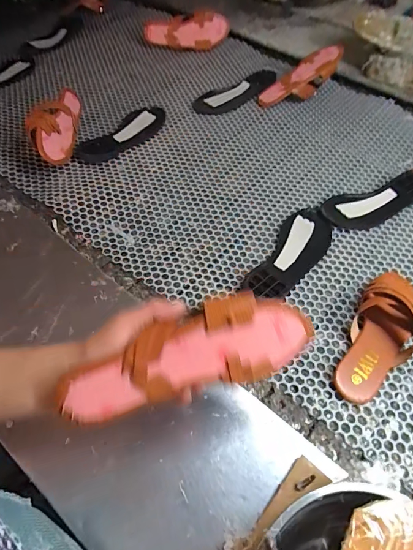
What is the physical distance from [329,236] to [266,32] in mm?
814

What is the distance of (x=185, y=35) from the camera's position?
1043 millimetres

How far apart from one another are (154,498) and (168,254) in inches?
13.99

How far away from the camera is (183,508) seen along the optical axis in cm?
37.4

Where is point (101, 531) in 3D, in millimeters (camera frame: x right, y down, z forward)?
(-112, 272, 365)

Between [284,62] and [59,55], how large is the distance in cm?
71.5

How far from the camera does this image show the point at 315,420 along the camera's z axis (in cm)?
45.0

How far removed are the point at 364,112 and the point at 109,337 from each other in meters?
0.897

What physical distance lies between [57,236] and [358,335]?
1.691 feet

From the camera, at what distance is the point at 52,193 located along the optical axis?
0.679 m

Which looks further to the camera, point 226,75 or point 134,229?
point 226,75

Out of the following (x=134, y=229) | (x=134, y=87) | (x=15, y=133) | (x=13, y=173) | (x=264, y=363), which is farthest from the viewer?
(x=134, y=87)

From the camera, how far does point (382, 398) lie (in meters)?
0.470

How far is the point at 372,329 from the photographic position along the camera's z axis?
1.716ft

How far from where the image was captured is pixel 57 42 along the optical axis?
1.155 metres

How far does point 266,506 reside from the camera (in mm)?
376

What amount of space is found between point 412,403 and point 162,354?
1.220ft

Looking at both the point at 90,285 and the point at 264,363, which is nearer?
the point at 264,363

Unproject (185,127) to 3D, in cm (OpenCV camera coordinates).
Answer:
(-5.1, -36.5, 85.1)

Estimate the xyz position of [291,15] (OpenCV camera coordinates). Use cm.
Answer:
(29.6, -90.7, 119.8)

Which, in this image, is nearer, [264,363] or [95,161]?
[264,363]

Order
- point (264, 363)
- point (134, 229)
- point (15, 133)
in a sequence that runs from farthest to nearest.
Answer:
1. point (15, 133)
2. point (134, 229)
3. point (264, 363)

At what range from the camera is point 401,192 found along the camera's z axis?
700mm
